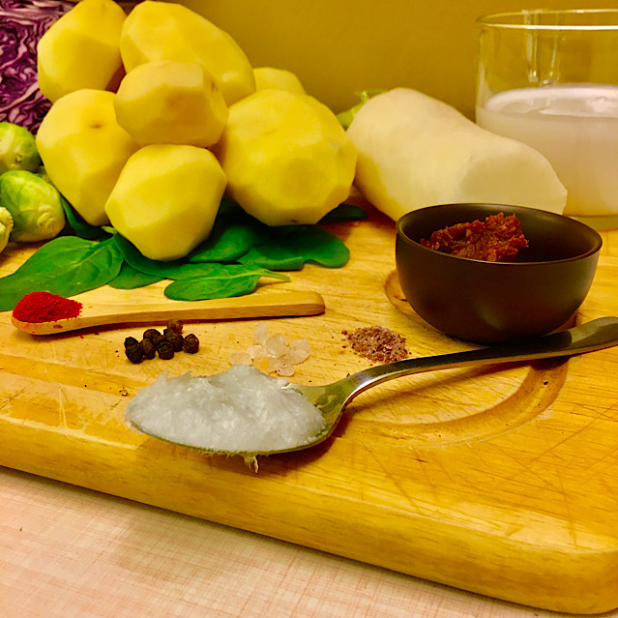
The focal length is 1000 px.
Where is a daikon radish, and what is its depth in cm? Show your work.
Position in the image: (442, 160)
Edges: (349, 134), (566, 191)
Size in pixels = sqrt((566 - 349)^2 + (191 - 134)^2) = 224 px
Real size: about 9.4 cm
Distance from the camera = focal length * real size / size in pixels = 1000 * 9.4 / 224 = 42.0 cm
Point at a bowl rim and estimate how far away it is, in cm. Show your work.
Position in the image: (504, 206)
Edges: (396, 225), (601, 241)
Size in pixels = sqrt((601 - 396)^2 + (241 - 225)^2) = 206 px
Real size: about 7.3 cm
Distance from the camera = focal length * real size / size in pixels = 1000 * 7.3 / 206 = 35.4 cm
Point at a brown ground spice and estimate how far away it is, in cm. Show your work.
Position in the image: (378, 344)
Edges: (343, 333), (408, 352)
Size in pixels = sqrt((408 - 343)^2 + (352 - 333)^2) = 68 px
Real size: about 2.3 cm
Distance from the camera = focal length * real size / size in pixels = 1000 * 2.3 / 68 = 33.8 cm
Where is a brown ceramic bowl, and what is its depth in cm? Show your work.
Position in the image: (496, 283)
Edges: (397, 274), (593, 276)
Size in pixels = sqrt((593 - 397)^2 + (276 - 274)^2) = 196 px
Real size: about 6.6 cm
Distance from the camera = focal length * real size / size in pixels = 1000 * 6.6 / 196 = 33.7 cm
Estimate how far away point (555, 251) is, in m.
0.36
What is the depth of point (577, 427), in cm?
30.0
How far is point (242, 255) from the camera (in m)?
0.41
